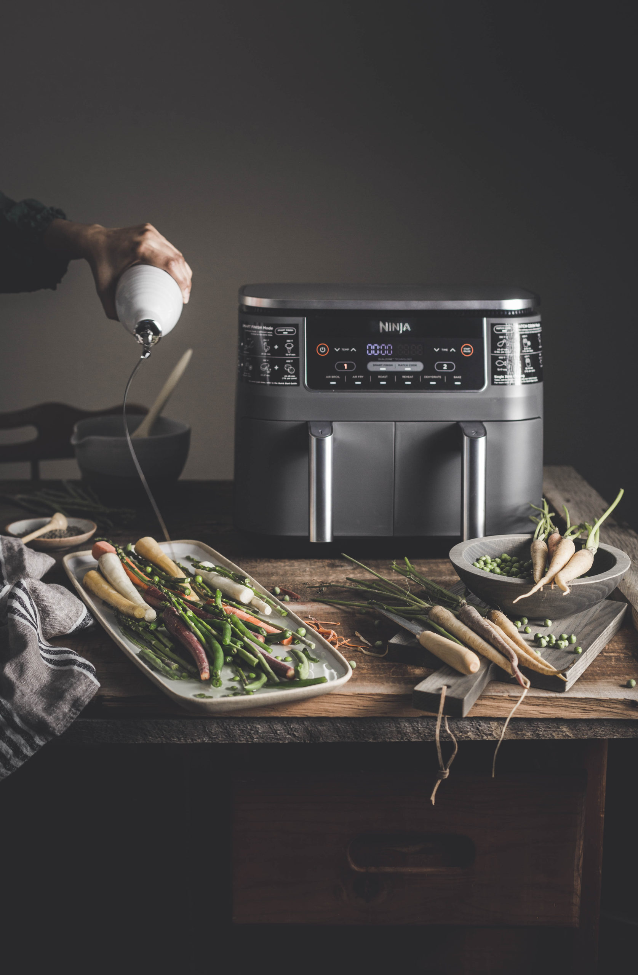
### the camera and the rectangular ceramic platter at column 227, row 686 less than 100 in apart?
yes

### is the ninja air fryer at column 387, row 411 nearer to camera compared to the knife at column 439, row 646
no

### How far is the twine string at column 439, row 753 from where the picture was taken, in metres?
roughly 1.262 m

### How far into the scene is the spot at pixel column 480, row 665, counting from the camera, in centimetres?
roughly 136.3 cm

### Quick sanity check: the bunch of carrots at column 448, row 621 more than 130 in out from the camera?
no

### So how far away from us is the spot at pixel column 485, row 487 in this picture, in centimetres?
roughly 172.3 cm

